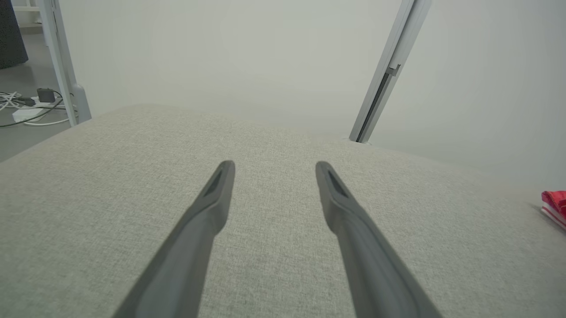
1. Does the camera see the point at (239,287) from a shorter distance than the point at (351,234)? Yes or no?
no
2. does the camera sit more than 50 cm from the point at (503,66)
Yes or no?
yes
3. Please report the distance between the lens and the point at (360,295). [cm]
approximately 6.0 cm
4. What's the z-distance of the point at (464,210) from the camera? [cm]
approximately 29.1 cm
5. Quick one: depth of the point at (128,63)? [cm]
approximately 70.3 cm
6. Please determine how far apart the point at (451,187) and the point at (464,210) are. [cm]
approximately 5.8 cm
7. the depth at the point at (451,187)? [cm]
approximately 34.0 cm
8. how far away is the point at (128,63) from the point at (239,287)
[cm]
approximately 82.2 cm
